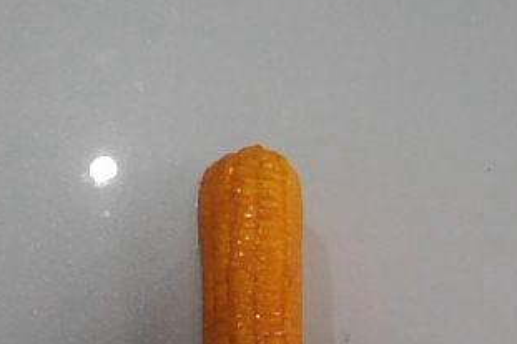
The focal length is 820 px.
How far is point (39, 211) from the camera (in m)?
0.38
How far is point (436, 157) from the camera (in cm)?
37.7
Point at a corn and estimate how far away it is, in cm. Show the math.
Location: (250, 210)
Edges: (203, 319), (301, 318)
Size in the image = sqrt((301 - 203)^2 + (319 - 318)^2) = 98 px
Physical size ≈ 3.6 cm
Distance from the camera = focal length * physical size / size in the image = 820 * 3.6 / 98 = 30.1 cm
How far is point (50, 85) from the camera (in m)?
0.41
